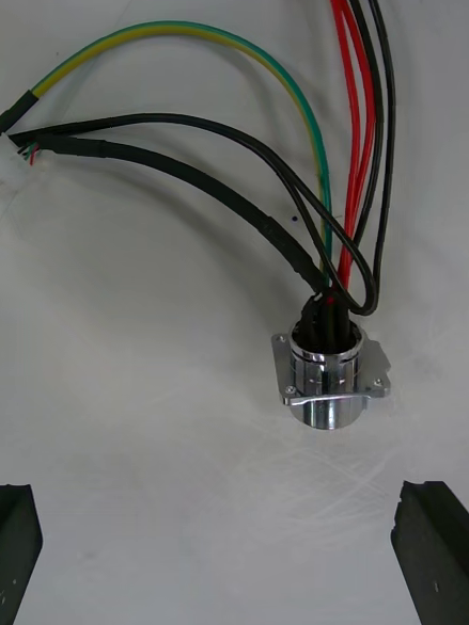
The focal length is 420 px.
Of the point at (x=17, y=462) and the point at (x=393, y=206), the more distant from the viewpoint is the point at (x=17, y=462).
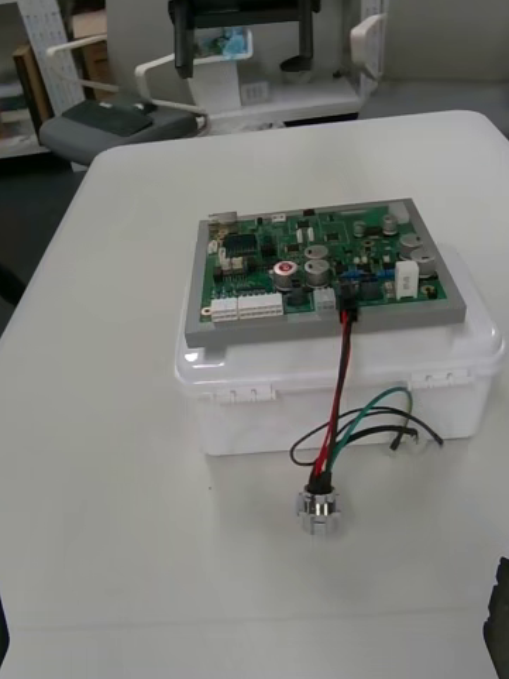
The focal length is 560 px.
Of the point at (x=278, y=219) and the plug at pixel (x=351, y=315), the more distant from the viewpoint is the point at (x=278, y=219).
